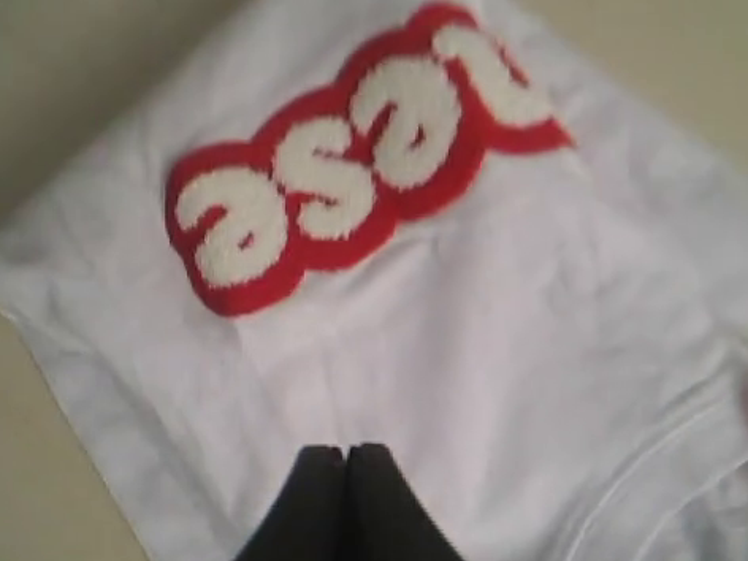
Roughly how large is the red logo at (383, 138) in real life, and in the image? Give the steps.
Actual size ~ 15.0 cm
Endpoints: (177, 253), (516, 65)
Apparent size = sqrt((516 - 177)**2 + (253 - 65)**2) = 388 px
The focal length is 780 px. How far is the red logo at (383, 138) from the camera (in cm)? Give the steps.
Distance from the camera = focal length * actual size / apparent size = 780 * 15.0 / 388 = 30.2 cm
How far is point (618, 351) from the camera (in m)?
0.267
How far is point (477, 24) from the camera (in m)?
0.313
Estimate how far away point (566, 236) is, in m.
0.271
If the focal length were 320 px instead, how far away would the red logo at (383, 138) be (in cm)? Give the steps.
Distance from the camera = focal length * actual size / apparent size = 320 * 15.0 / 388 = 12.4 cm
